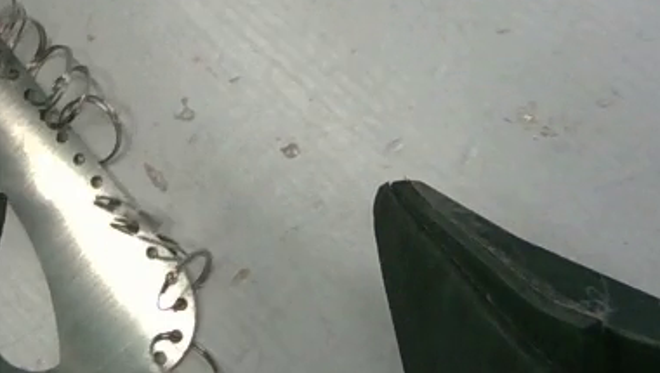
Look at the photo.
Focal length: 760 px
additional distance the surface at column 534, row 186 beyond the surface at column 412, row 219 - 116 millimetres.
